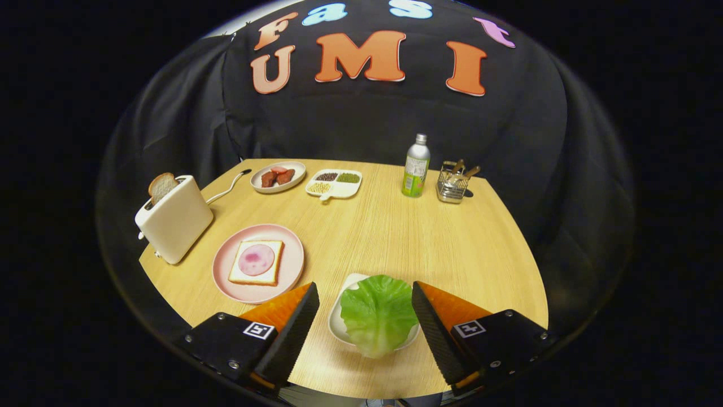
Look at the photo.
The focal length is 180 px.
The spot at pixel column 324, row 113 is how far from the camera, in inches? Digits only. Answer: 26.7
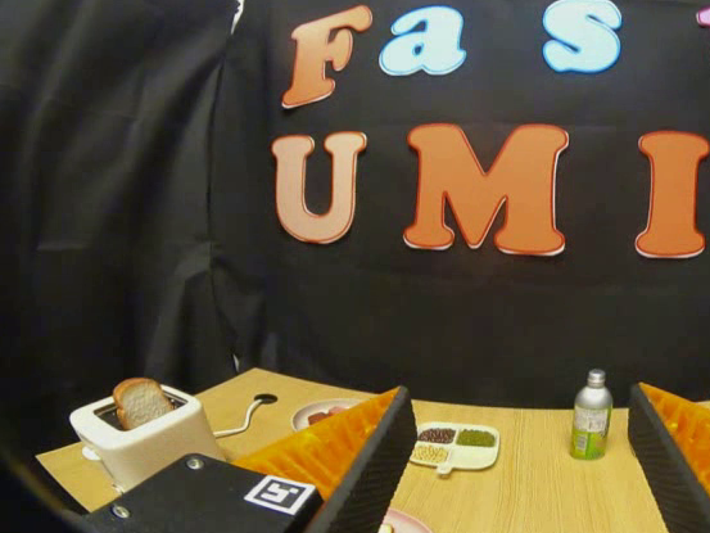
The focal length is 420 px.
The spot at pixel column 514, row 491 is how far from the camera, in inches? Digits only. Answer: 20.3
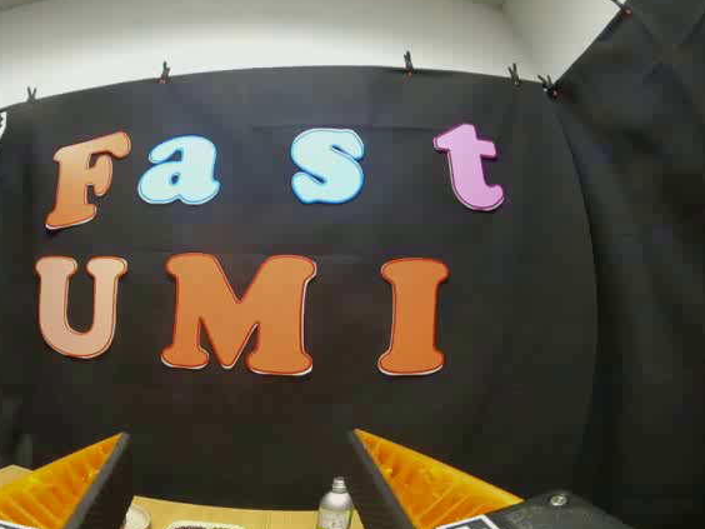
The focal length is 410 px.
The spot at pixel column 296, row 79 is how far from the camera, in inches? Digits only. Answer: 50.8
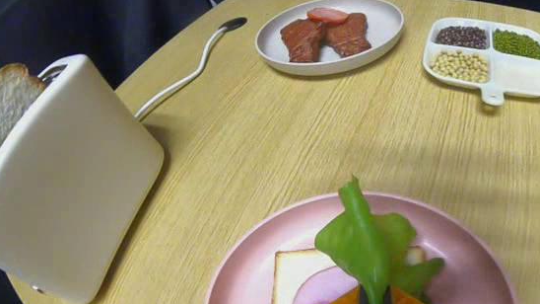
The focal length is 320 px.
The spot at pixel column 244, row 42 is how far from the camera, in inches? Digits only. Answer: 19.9
